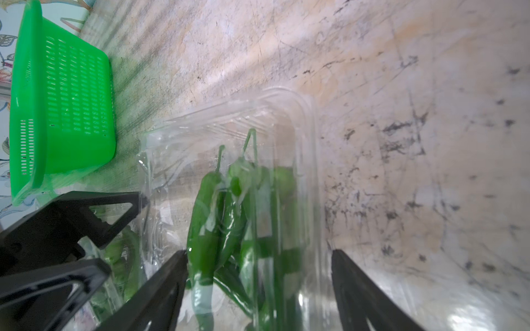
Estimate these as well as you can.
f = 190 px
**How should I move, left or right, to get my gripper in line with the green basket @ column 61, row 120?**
Left.

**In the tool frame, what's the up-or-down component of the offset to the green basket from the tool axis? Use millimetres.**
Up by 16 millimetres.

